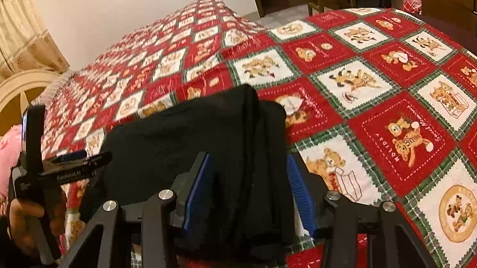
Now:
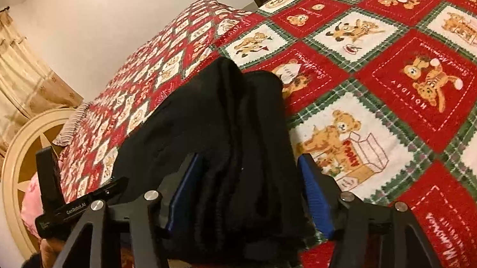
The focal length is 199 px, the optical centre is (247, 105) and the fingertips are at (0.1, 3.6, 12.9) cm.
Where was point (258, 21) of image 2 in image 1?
[268, 45]
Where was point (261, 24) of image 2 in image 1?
[271, 48]
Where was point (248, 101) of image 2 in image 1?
[259, 127]
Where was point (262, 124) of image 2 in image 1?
[269, 149]
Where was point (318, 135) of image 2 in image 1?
[310, 165]
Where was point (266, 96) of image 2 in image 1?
[274, 124]
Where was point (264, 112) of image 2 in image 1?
[271, 139]
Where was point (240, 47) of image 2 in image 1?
[248, 66]
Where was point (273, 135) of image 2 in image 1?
[277, 160]
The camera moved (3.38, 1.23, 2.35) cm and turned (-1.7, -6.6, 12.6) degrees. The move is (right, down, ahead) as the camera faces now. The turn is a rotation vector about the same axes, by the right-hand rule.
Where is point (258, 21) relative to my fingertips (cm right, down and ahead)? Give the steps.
Same point in image 1: (268, 45)
Lens distortion: small
With the camera's turn undone = (268, 45) rotated by (1.7, 6.6, -12.6) degrees = (277, 32)
Disparity in x = 277 - 258 = 19 px
Pixels from centre = 277 - 247 = 30 px
Depth = (focal length * move right - pixels from centre * move ahead) / disparity = (199 * 3.38 - 30 * 2.35) / 19 = (672.62 - 70.5) / 19 = 602.12 / 19 = 31.7 cm
Right of the camera ~ 1.9 cm
Down from the camera ~ -14.3 cm
From the fingertips = (right, down, depth) - fingertips = (1.9, -14.3, 31.7) - (0.1, 3.6, 12.9) = (1.8, -17.9, 18.8) cm
Between the fingers? no
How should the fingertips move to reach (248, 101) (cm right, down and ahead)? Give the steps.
Same point in image 1: (259, 127)
Lens distortion: small
With the camera's turn undone = (259, 127) rotated by (1.7, 6.6, -12.6) degrees = (286, 116)
Disparity in x = 286 - 248 = 38 px
Pixels from centre = 286 - 247 = 39 px
Depth = (focal length * move right - pixels from centre * move ahead) / disparity = (199 * 3.38 - 39 * 2.35) / 38 = (672.62 - 91.65) / 38 = 580.97 / 38 = 15.3 cm
Right of the camera = (x - centre x) * depth / focal length = (248 - 247) * 15.3 / 199 = 0.1 cm
Down from the camera = (y - centre y) * depth / focal length = (101 - 105) * 15.3 / 199 = -0.3 cm
From the fingertips = (right, down, depth) - fingertips = (0.1, -0.3, 15.3) - (0.1, 3.6, 12.9) = (0.0, -3.9, 2.4) cm
Between the fingers? no
